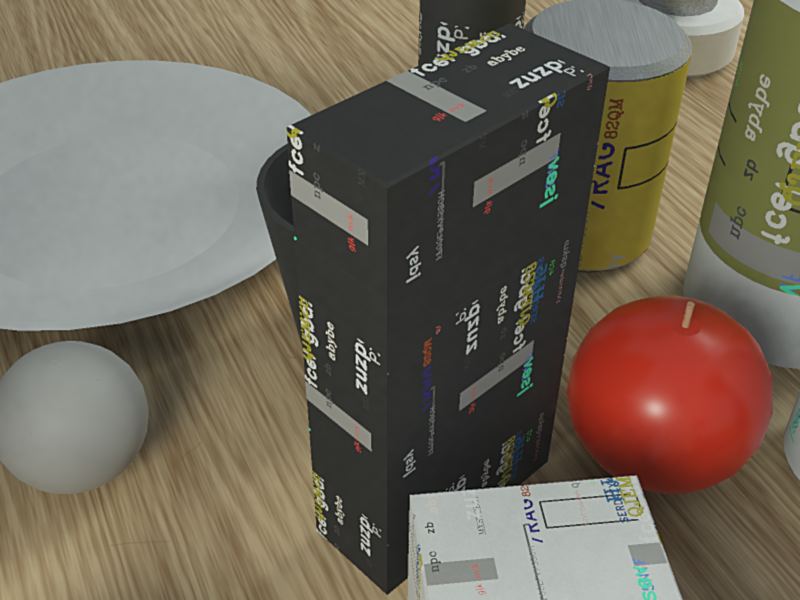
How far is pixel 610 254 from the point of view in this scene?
48.2 centimetres

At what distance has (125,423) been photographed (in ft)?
1.20

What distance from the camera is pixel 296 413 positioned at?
0.42 metres

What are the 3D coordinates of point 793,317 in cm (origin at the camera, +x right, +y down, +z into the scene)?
(16.5, 0.7, 42.6)

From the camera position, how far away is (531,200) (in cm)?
29.4

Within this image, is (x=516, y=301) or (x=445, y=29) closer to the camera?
(x=516, y=301)

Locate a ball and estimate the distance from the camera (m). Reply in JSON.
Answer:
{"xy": [70, 417], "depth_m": 0.354}

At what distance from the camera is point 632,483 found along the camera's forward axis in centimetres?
30.7

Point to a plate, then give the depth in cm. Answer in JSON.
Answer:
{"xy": [131, 189], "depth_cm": 53.6}

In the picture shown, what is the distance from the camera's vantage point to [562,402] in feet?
1.40

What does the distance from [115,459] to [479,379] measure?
13.9 centimetres

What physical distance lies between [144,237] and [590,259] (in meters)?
0.22

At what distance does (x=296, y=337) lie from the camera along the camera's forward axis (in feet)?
1.50

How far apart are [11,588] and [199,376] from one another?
0.383 feet

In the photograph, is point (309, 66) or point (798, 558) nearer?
point (798, 558)

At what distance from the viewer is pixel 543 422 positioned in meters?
0.38

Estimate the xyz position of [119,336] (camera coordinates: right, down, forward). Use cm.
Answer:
(-12.6, 1.6, 45.6)

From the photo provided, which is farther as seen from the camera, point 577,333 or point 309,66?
point 309,66

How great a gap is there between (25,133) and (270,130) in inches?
5.43
